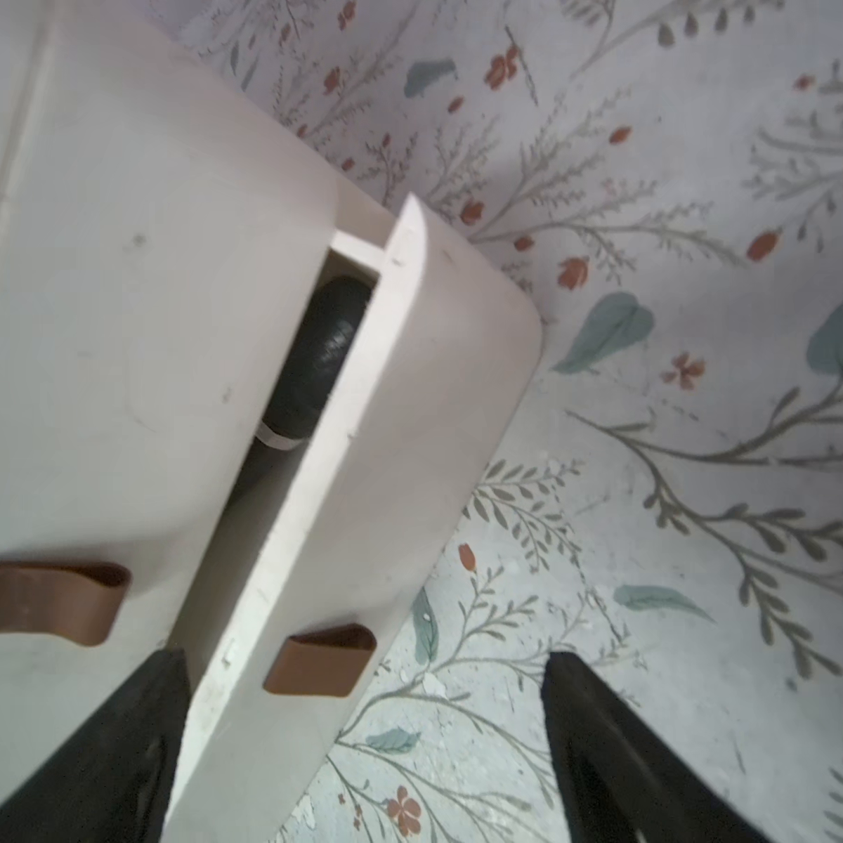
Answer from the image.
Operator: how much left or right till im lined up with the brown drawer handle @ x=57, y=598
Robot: Left: 8.3 cm.
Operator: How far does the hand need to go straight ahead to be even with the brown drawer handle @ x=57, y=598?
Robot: Approx. 3.0 cm.
